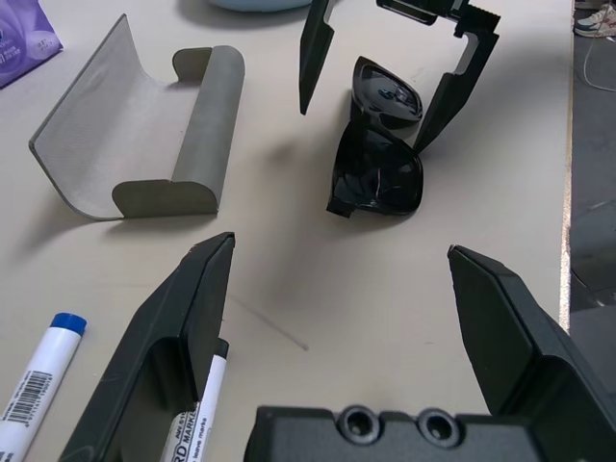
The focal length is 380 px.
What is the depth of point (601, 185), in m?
1.15
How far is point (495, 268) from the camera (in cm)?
10.3
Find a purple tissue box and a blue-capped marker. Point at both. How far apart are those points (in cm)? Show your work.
Purple tissue box: pixel (29, 38), depth ≈ 34.3 cm
Blue-capped marker: pixel (31, 399), depth ≈ 15.5 cm
Offset across the image ≈ 28.2 cm
Depth offset = 34.3 − 15.5 = 18.8 cm
Distance = √(offset across the image² + depth offset²) = √(28.2² + 18.8²) = 33.9 cm
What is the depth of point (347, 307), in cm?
18.7
